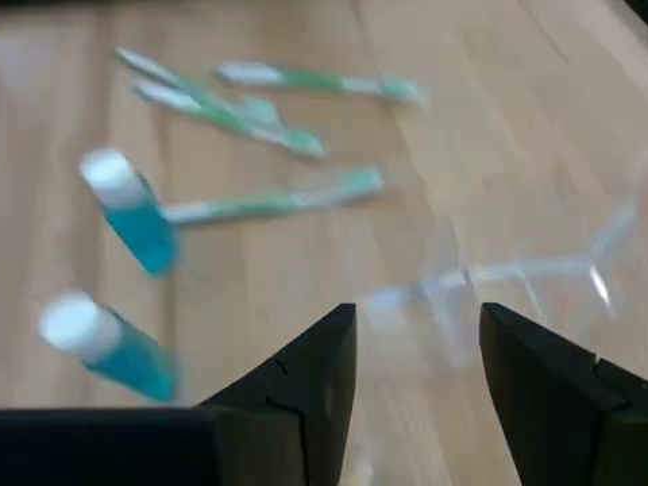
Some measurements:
A vertical line starts at the photo's centre and slides sideways. To reach a side edge without ever crossing the white lid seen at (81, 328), which way should it slide, left or right? Return JSON. Answer: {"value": "right"}
Starting from the centre of the picture, which direction leads away from the white lid, left or right? Return JSON. Answer: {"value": "right"}
